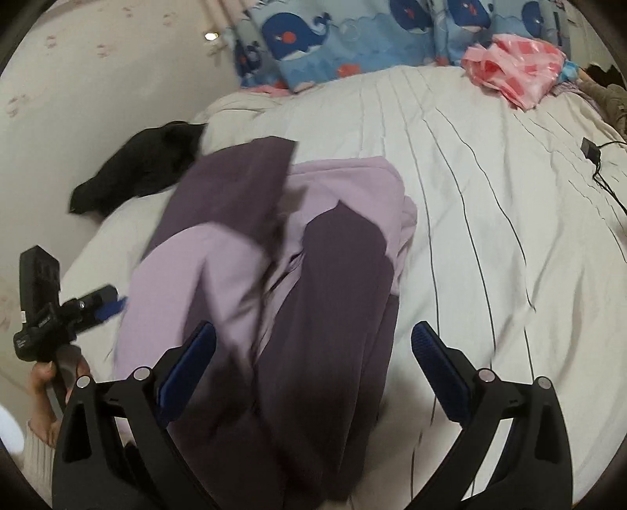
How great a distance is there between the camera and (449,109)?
0.430 metres

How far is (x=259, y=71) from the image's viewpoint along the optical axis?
842mm

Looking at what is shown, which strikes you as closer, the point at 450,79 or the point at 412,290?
the point at 412,290

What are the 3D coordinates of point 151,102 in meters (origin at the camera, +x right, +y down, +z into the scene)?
(-0.870, -0.831, 0.885)

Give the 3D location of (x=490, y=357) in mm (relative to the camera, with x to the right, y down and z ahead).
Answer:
(164, 94, 165)

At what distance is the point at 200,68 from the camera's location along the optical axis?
2.932ft

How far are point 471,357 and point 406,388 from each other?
6.8cm

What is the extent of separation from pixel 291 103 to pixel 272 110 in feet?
0.246

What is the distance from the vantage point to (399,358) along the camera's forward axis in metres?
0.207

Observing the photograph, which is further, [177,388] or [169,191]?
[169,191]

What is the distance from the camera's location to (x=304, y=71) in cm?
76.1

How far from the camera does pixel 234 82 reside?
37.60 inches

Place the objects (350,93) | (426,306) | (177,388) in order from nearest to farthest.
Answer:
(177,388)
(426,306)
(350,93)

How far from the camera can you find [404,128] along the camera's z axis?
45.3 cm

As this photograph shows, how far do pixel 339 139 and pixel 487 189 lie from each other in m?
0.355

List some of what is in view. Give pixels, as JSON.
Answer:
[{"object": "two-tone purple garment", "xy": [298, 275]}]

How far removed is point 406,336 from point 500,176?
0.935ft

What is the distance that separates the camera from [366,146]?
1.504 feet
